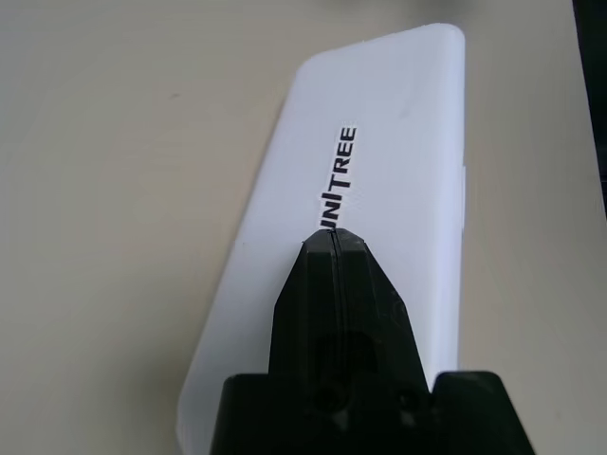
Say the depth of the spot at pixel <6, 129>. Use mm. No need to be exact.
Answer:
203 mm.
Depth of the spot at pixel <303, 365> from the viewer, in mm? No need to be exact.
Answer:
73 mm.
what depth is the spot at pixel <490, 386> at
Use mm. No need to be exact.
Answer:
62 mm.
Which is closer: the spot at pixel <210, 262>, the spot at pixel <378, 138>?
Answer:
The spot at pixel <378, 138>.
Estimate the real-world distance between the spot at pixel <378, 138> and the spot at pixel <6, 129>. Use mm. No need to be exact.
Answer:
201 mm.
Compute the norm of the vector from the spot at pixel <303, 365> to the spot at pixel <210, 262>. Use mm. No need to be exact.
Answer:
112 mm.
